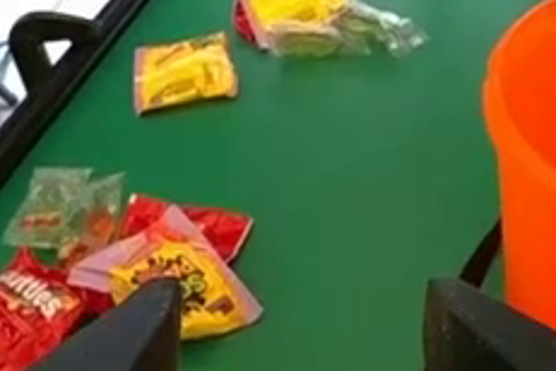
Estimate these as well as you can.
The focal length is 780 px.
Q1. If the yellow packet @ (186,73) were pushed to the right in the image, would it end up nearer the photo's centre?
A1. Yes

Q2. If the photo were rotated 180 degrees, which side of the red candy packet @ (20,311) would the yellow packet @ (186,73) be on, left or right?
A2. Left

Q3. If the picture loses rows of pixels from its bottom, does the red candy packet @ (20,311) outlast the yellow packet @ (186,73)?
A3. No

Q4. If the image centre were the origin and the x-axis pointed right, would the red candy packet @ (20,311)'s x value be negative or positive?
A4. Negative

